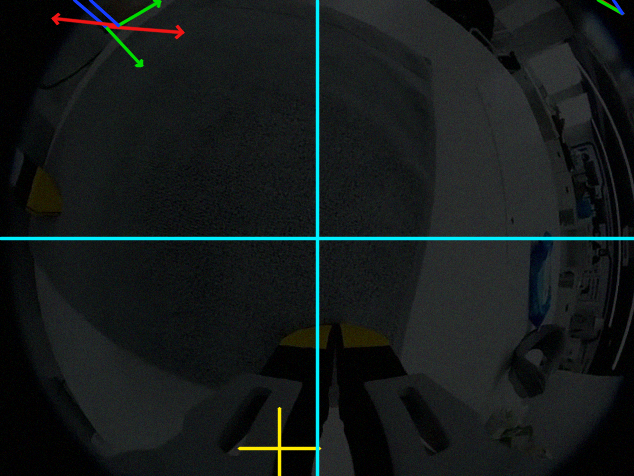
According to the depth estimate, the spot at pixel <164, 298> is 8.4 cm from the camera.
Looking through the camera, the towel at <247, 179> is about 10.0 cm away.
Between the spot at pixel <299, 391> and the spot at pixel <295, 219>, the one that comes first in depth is the spot at pixel <299, 391>.
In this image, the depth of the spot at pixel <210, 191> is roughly 9.5 cm.
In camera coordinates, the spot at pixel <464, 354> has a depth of 15.9 cm.
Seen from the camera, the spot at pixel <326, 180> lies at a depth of 11.2 cm.
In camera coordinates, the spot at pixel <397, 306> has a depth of 12.5 cm.
